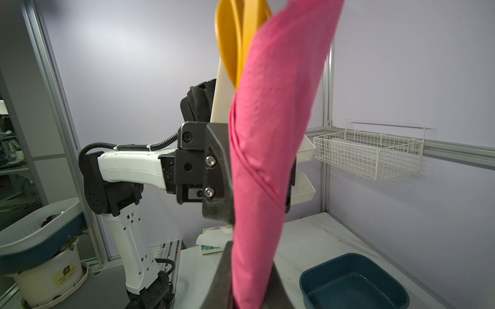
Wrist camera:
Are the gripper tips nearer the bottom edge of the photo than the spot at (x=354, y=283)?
no
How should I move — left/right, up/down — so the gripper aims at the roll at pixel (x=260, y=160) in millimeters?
right: 6 millimeters; up: 61 millimeters
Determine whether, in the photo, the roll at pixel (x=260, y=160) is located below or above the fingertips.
above
